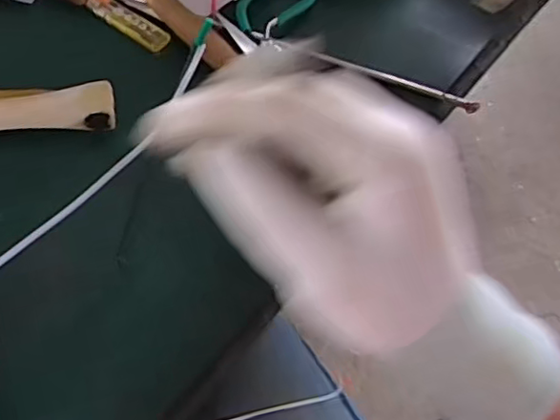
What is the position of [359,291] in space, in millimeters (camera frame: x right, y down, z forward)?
(24, 26, 222)

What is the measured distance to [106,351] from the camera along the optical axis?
1.300 ft

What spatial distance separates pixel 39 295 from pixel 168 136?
24.0 centimetres

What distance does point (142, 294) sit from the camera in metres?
0.403

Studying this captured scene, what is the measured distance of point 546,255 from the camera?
1470mm

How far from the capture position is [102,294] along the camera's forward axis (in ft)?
1.316

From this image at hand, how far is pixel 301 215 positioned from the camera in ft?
0.709

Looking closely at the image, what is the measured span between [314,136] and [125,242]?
23.2 centimetres

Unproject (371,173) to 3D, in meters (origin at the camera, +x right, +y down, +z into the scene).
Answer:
(0.028, -0.013, 0.212)

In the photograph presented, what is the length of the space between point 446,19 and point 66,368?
1.491 feet

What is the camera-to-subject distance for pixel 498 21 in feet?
2.015

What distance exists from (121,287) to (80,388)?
66 mm

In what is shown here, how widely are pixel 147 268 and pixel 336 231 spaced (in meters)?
0.217

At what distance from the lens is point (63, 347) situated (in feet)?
1.285

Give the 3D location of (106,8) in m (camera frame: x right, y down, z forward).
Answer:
(-0.158, -0.184, 0.519)

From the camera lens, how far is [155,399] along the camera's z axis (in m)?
0.389

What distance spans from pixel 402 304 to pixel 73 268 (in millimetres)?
250

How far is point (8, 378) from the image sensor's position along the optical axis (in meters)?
0.378
